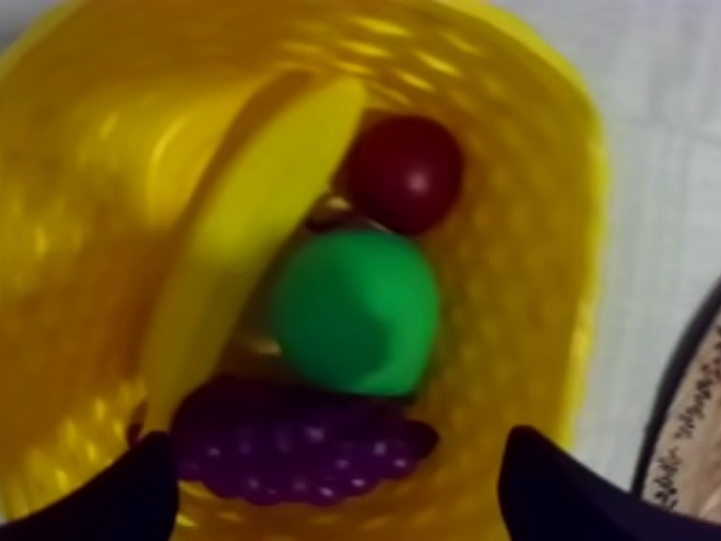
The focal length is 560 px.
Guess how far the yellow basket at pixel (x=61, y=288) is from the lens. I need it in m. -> 0.173 m
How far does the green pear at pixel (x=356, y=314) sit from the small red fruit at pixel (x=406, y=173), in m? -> 0.058 m
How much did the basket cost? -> I can't tell the basket's price from a photo.
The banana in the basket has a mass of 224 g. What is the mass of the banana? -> The banana has a mass of 224 g.
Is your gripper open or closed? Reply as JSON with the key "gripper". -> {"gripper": "open"}
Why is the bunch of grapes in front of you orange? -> It's not orange; it's purple.
